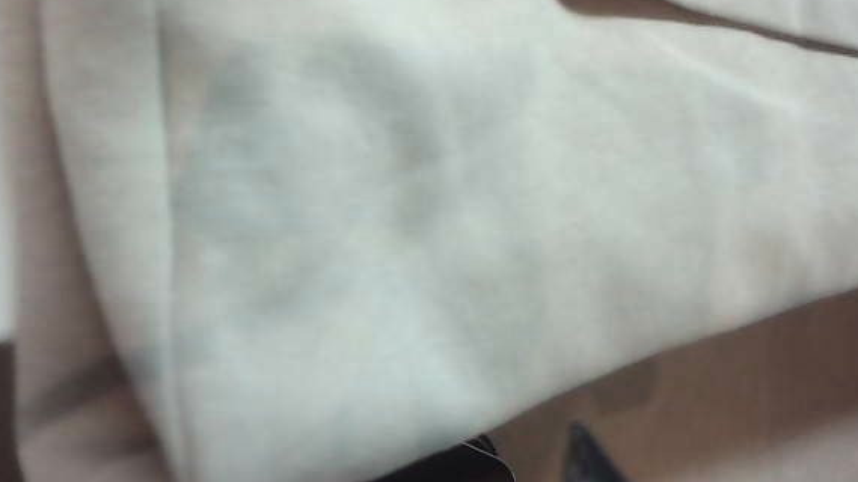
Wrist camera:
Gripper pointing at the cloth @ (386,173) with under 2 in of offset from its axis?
Yes.
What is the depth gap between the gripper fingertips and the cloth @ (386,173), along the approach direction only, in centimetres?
About 2.4 cm.
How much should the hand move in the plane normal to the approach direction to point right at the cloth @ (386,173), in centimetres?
Left by 0.2 cm, up by 3.0 cm.
